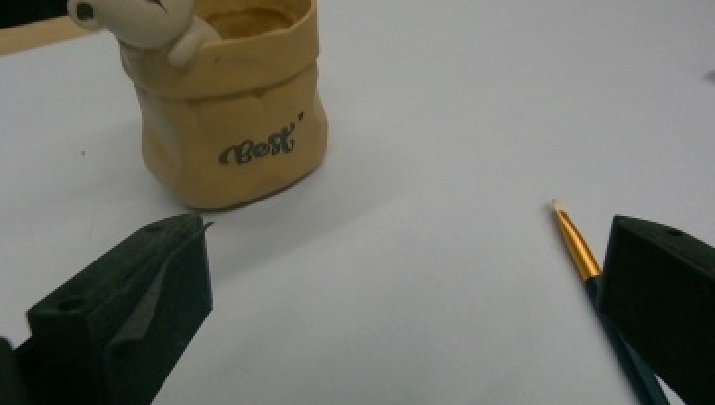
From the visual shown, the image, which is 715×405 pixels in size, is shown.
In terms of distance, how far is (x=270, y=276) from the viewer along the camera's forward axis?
0.559 ft

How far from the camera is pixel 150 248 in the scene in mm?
75

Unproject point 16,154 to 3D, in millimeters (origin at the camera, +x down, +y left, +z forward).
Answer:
(-25, 176, 220)

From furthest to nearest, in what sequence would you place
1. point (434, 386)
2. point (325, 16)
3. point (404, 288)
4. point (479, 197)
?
point (325, 16), point (479, 197), point (404, 288), point (434, 386)

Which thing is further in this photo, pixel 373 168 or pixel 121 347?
pixel 373 168

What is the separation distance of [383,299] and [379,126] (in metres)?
0.109

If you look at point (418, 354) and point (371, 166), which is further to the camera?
point (371, 166)

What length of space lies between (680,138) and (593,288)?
5.14 inches

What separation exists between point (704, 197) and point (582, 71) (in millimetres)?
116

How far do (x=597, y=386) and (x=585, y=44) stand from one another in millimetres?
255

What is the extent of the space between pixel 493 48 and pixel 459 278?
7.83 inches

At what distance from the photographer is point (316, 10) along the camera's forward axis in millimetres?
165

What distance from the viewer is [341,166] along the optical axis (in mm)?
216

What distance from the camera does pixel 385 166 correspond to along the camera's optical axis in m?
0.216

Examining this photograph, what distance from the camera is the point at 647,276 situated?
0.079 m

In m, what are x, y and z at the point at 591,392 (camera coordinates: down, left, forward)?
(0.064, -0.078, 0.140)

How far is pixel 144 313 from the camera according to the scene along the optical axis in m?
0.068

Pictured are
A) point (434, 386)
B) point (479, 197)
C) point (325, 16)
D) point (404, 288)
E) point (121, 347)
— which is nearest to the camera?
point (121, 347)

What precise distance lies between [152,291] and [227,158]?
0.107 metres

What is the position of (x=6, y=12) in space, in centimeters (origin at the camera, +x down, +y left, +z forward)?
(-54.9, 101.2, 124.3)

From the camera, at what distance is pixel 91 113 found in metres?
0.245

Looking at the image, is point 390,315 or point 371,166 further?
point 371,166

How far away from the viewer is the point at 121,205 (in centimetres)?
19.6
